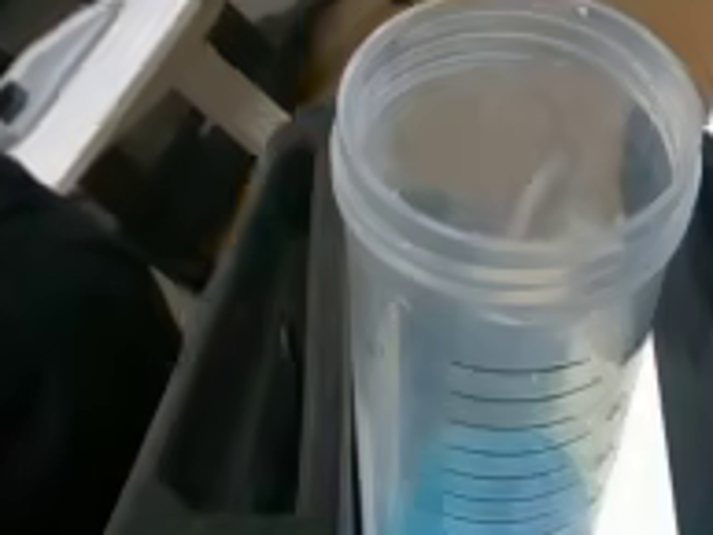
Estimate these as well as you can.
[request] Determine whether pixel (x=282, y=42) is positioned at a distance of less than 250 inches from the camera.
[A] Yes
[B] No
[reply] [A]
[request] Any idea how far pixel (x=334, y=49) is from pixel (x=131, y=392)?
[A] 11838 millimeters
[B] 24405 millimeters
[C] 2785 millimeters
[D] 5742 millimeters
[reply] [C]
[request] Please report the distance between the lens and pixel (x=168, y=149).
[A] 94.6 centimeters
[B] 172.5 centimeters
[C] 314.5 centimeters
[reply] [C]
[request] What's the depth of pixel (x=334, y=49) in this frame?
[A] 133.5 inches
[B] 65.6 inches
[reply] [A]
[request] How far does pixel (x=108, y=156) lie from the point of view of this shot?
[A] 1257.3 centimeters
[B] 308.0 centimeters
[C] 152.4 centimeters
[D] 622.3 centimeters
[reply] [B]
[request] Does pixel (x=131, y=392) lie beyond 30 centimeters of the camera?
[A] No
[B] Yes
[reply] [B]
